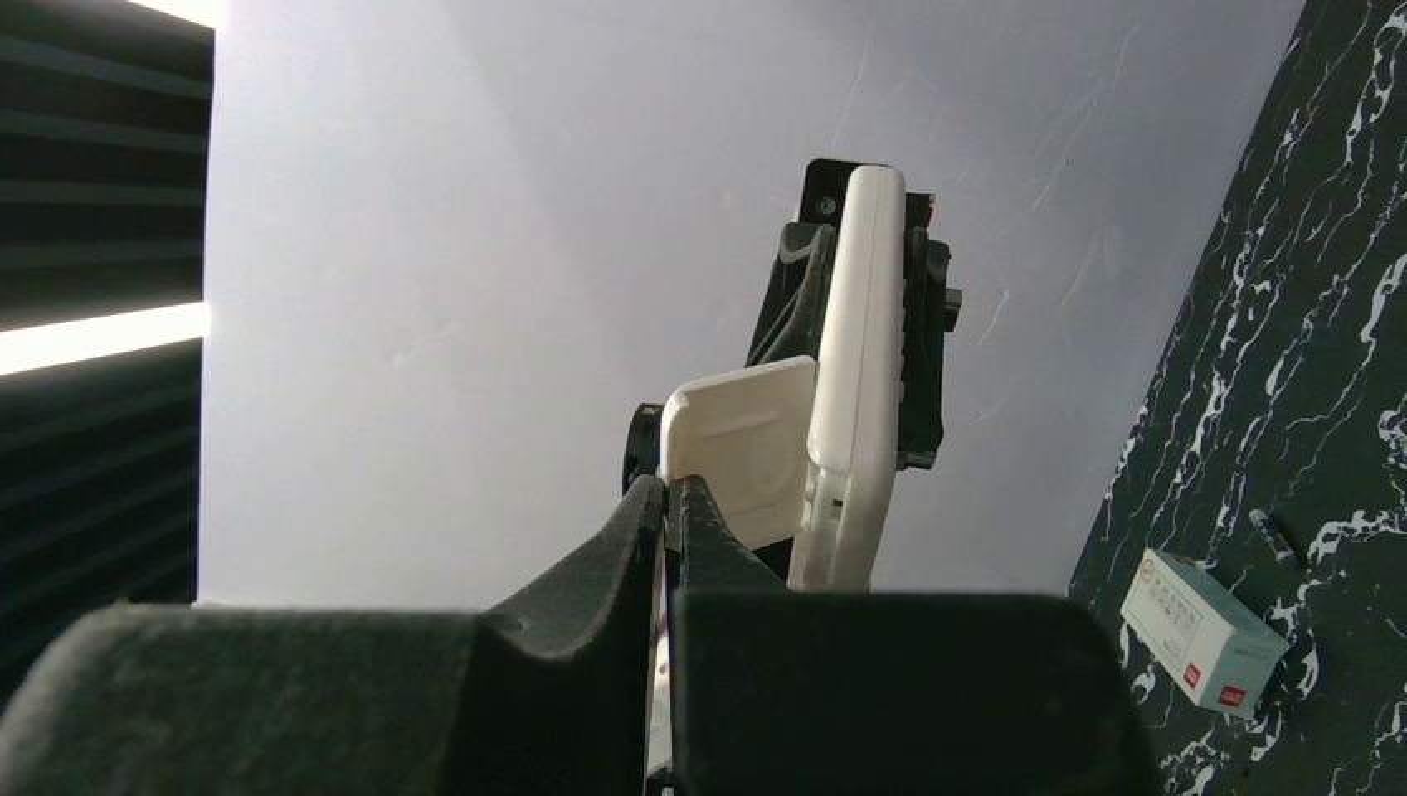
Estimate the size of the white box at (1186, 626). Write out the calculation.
True size ~ 10.7 cm
Opposite edges: (1133, 580), (1261, 690)
Size in the image = sqrt((1261 - 1133)**2 + (690 - 580)**2) = 169 px
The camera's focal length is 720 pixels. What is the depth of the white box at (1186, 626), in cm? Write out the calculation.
Depth = focal length * true size / size in the image = 720 * 10.7 / 169 = 45.6 cm
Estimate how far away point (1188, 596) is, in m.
0.465
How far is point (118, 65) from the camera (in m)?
1.839
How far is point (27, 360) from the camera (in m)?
1.702
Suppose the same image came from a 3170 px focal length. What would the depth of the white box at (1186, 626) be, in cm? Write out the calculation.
Depth = focal length * true size / size in the image = 3170 * 10.7 / 169 = 200.7 cm
